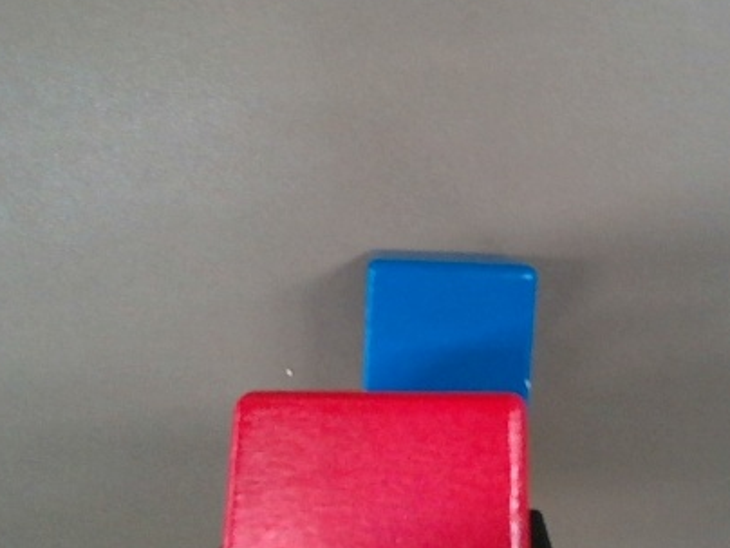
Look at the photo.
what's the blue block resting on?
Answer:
a plain grey surface
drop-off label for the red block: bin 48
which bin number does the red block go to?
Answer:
bin 48
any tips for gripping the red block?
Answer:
grip opposite flat sides, squarely
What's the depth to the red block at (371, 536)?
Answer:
11.7 cm
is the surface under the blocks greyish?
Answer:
yes, it's grey
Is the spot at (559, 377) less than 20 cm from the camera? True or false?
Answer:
false
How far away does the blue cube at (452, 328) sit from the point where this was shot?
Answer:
20.4 cm
